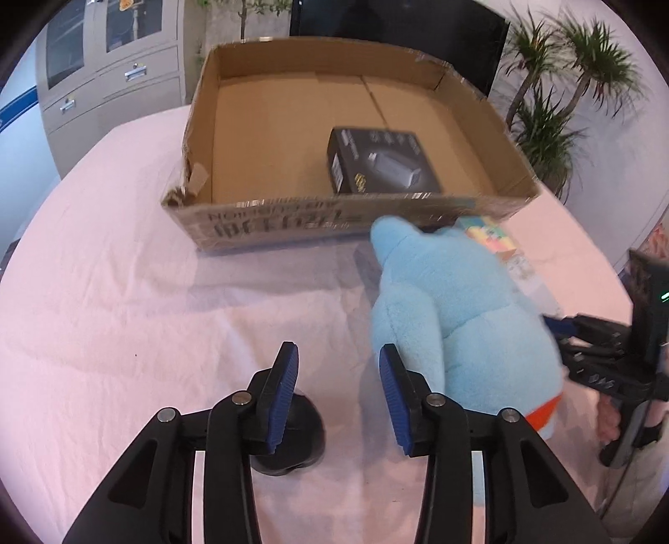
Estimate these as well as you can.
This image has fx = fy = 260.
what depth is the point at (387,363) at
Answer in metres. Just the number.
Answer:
0.10
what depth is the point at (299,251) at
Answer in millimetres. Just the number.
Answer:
254
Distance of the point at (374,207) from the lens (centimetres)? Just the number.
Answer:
21
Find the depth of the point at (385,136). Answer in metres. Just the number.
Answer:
0.25
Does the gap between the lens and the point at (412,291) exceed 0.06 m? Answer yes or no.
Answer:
Yes.
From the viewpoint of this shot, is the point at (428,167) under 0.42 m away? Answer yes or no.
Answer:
Yes.
